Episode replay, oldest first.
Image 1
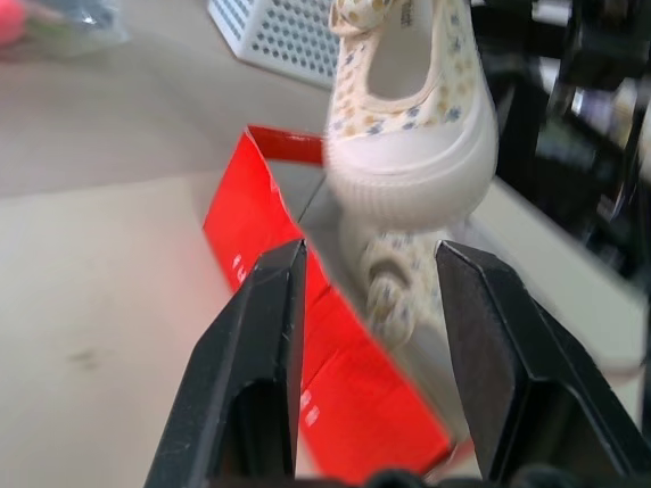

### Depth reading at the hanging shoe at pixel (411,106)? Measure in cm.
16.9 cm

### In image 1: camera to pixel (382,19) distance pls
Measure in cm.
17.2 cm

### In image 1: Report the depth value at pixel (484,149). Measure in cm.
16.6 cm

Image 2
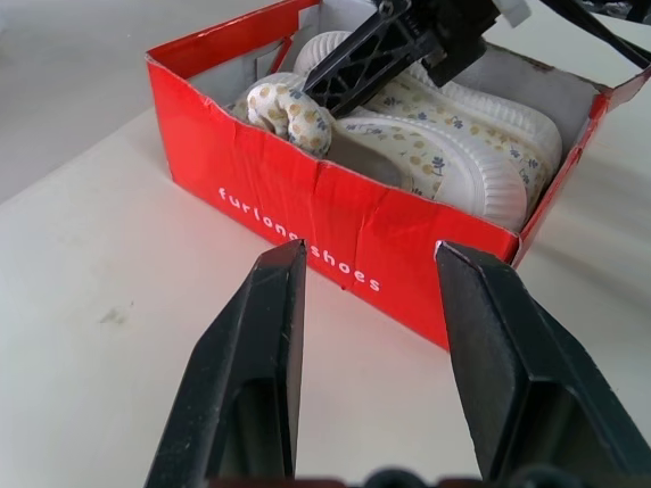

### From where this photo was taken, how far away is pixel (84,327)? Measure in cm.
19.2 cm

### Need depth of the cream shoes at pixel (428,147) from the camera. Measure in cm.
19.4 cm

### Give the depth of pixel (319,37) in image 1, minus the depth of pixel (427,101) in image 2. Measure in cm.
25.3 cm

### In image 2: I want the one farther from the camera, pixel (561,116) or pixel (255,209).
pixel (561,116)

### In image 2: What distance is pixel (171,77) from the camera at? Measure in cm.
20.1 cm

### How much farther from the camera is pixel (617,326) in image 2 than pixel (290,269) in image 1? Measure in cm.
13.6 cm

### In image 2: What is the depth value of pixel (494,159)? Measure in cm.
19.3 cm

